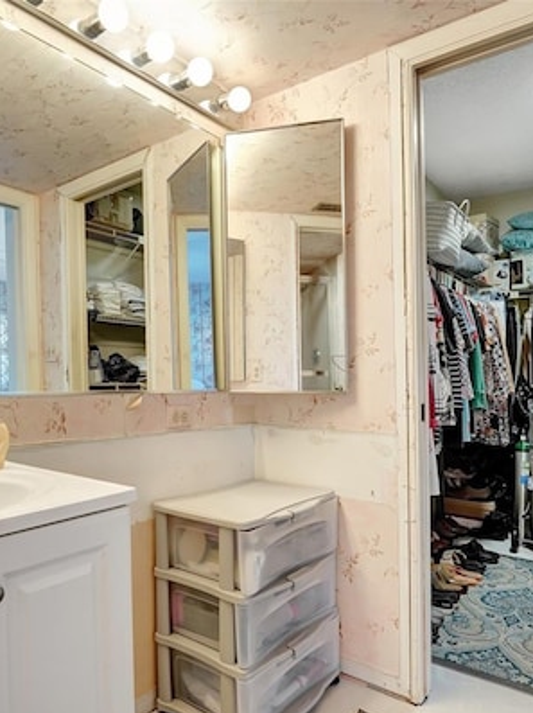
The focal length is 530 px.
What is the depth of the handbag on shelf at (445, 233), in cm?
258.6
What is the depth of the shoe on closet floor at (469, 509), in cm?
325.6
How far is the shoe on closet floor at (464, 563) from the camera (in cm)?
289.1
